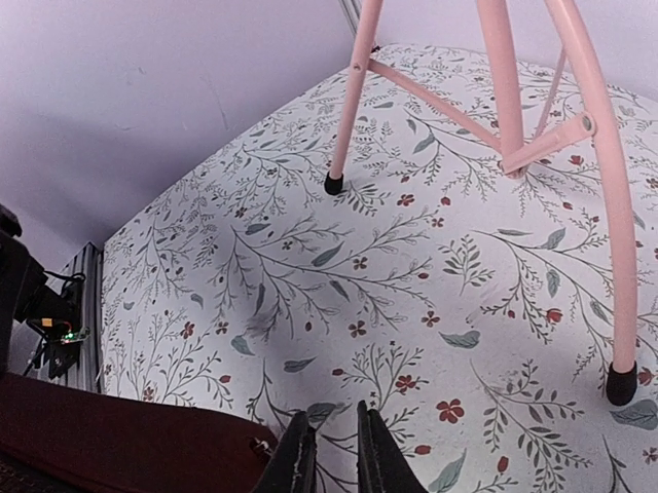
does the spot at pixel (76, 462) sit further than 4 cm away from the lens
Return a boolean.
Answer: true
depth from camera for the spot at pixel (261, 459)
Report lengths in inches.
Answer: 7.0 in
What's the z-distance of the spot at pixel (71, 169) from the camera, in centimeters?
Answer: 52.2 cm
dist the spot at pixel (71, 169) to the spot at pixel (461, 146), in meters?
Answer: 0.648 m
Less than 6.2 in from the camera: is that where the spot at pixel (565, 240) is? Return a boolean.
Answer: false
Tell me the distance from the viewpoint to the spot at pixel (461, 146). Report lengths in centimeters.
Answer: 34.5 cm
